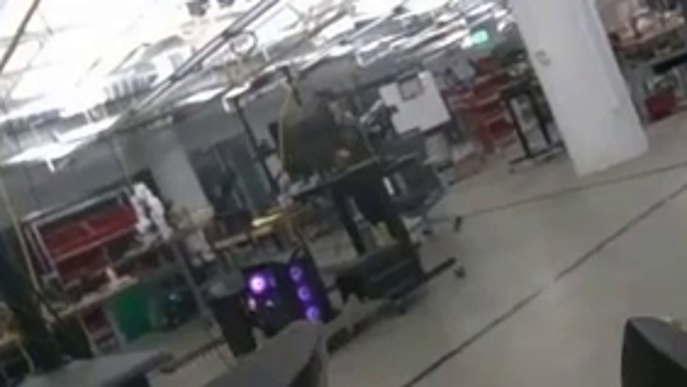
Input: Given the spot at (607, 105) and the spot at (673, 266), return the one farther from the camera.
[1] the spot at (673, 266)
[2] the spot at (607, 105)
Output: 2
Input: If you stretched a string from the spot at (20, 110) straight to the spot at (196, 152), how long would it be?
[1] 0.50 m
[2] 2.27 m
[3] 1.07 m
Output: 3
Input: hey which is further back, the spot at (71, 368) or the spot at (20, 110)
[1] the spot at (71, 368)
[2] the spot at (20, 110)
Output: 2
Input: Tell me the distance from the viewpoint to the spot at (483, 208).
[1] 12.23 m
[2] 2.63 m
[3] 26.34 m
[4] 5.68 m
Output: 4
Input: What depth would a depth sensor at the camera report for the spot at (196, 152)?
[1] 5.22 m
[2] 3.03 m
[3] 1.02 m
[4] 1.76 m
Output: 1
